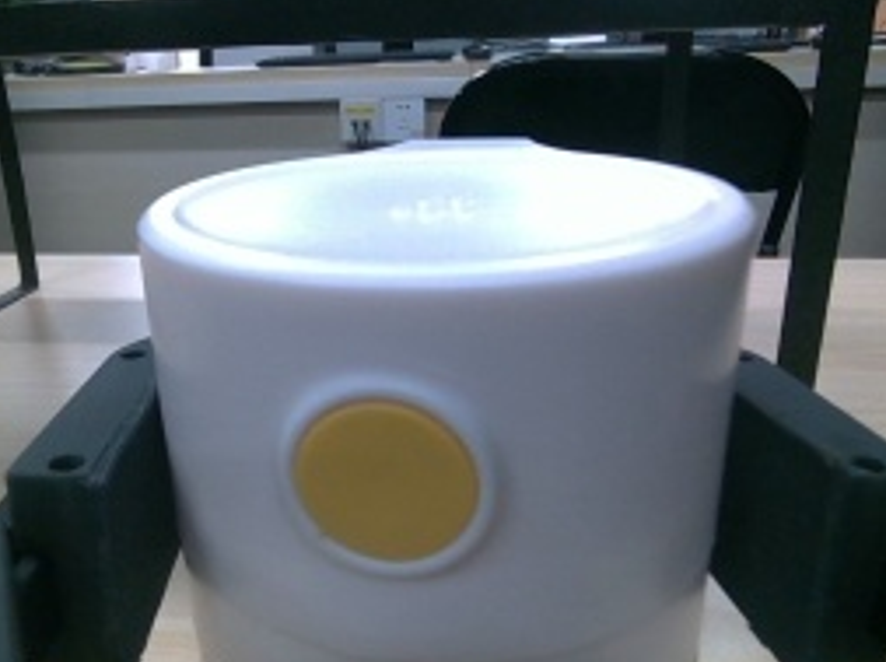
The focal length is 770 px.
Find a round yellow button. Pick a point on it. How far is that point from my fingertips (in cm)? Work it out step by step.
Where the fingertips would meet: pixel (418, 380), depth ~ 11.2 cm
Round yellow button: pixel (383, 464), depth ~ 6.2 cm
Ahead = object depth - fingertip depth = 6.2 - 11.2 = -5.0 cm
Right of the fingertips ~ -0.7 cm
Down from the fingertips ~ 0.4 cm
Straight-line distance = sqrt(ahead**2 + right**2 + down**2) = sqrt((-5.0)**2 + (-0.7)**2 + 0.4**2) = 5.1 cm
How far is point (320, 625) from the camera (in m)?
0.070
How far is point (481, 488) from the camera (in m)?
0.062
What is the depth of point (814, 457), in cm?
7.0
